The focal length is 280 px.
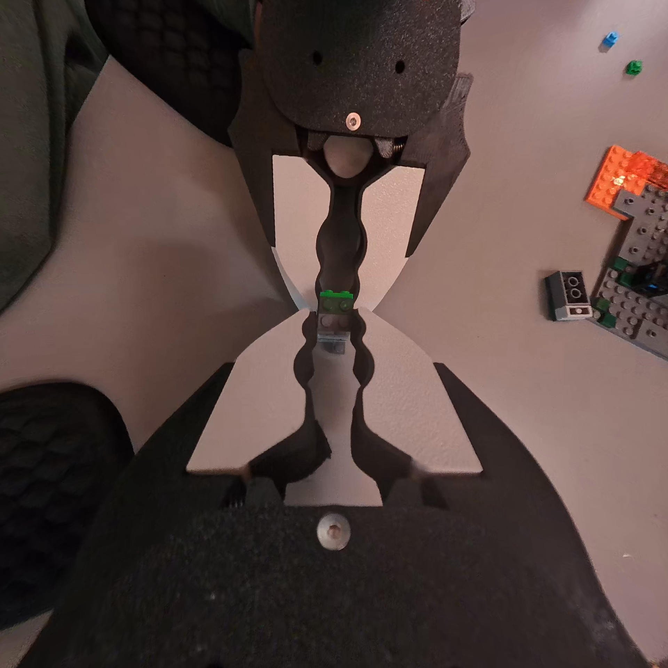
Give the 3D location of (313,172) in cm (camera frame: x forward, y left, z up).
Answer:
(12.4, 0.9, 7.2)

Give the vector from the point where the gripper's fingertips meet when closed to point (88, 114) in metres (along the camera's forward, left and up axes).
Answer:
(0.057, 0.176, 0.149)

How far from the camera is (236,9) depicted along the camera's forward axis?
0.559 ft

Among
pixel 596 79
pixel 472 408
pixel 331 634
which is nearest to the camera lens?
pixel 331 634

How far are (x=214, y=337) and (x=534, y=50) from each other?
323 mm

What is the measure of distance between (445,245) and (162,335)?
0.204 metres

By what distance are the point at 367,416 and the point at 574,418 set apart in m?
0.193

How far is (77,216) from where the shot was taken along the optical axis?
19.4 cm

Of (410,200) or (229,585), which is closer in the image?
(229,585)

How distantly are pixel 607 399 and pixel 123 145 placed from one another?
38.0 cm

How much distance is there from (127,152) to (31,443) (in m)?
0.197

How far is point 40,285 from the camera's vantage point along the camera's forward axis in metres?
0.189

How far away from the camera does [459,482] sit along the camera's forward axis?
0.061 meters

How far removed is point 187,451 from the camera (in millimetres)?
67

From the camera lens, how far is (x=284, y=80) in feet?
0.342

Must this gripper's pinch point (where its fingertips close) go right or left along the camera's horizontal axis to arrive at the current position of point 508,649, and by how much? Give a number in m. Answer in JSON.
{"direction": "right", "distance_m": 0.023}

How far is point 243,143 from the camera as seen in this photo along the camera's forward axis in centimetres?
11.9

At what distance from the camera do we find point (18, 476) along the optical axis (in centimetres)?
15.8

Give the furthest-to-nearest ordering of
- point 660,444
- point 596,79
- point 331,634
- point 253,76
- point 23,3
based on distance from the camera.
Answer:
point 596,79 → point 660,444 → point 23,3 → point 253,76 → point 331,634

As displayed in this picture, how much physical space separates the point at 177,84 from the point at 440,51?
0.597 ft

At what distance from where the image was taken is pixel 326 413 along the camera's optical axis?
0.608 ft

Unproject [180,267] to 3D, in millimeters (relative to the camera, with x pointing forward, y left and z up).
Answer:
(192, 106, 46)

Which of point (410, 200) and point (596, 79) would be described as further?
point (596, 79)

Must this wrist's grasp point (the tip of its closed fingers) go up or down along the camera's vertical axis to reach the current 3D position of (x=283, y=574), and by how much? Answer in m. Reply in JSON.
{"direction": "down", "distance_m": 0.047}

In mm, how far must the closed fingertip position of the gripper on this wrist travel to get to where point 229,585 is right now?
113

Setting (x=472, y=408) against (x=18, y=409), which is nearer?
(x=472, y=408)

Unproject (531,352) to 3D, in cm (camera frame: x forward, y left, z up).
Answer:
(19.3, -13.5, -1.3)
